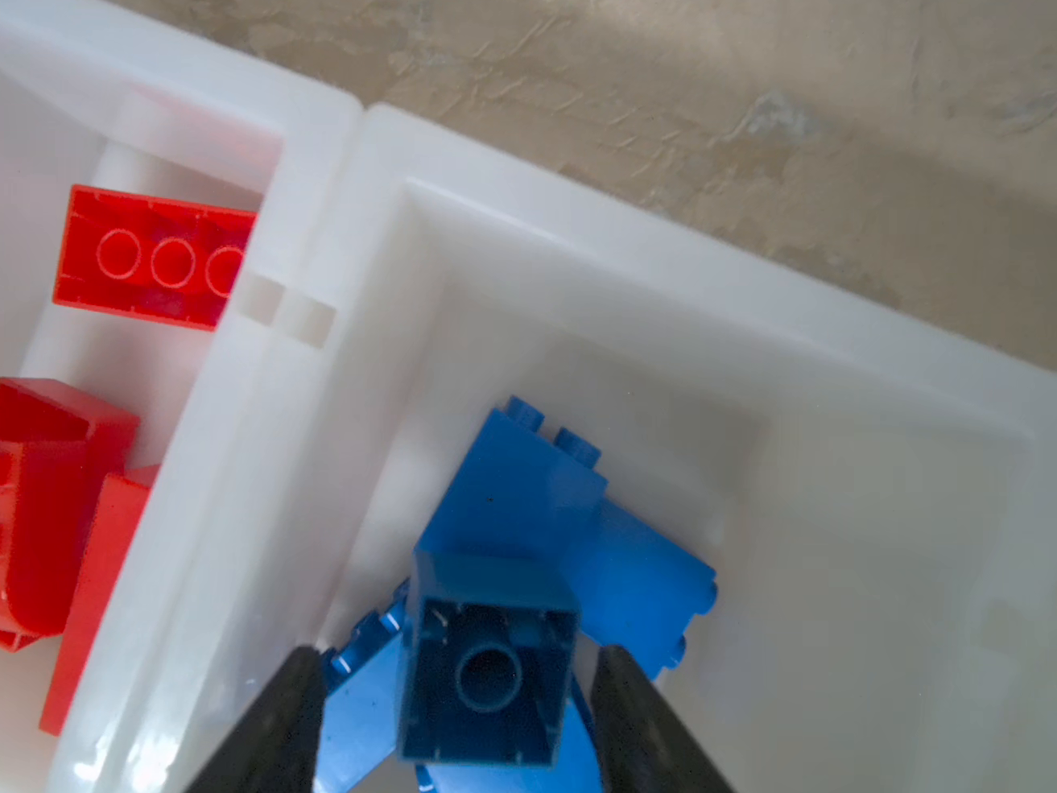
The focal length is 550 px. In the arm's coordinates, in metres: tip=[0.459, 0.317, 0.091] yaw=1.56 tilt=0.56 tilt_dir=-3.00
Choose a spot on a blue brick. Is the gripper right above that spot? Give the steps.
Blue brick: at (492, 621)
Going straight down, the gripper lands at: (458, 657)
Gap right in the picture ≈ 0.006 m
Gap up in the picture ≈ 0.006 m
Picture right, in the arm's axes = (cos(yaw), sin(yaw)) = (cos(1.56), sin(1.56)) = (0.011, 1.000)
Picture up, in the arm's axes = (-sin(yaw), cos(yaw)) = (-1.000, 0.011)
Move = gap right × picture right + gap up × picture up = 0.006 × (0.011, 1.000) + 0.006 × (-1.000, 0.011) = (-0.006, 0.006) m
Goal = tip + move = (0.459, 0.317) + (-0.006, 0.006) = (0.453, 0.323) m
Length of the move = √((-0.006)² + 0.006²) = 0.008 m
Lined up (within 0.02 m)? 0.008 < 0.02, so yes
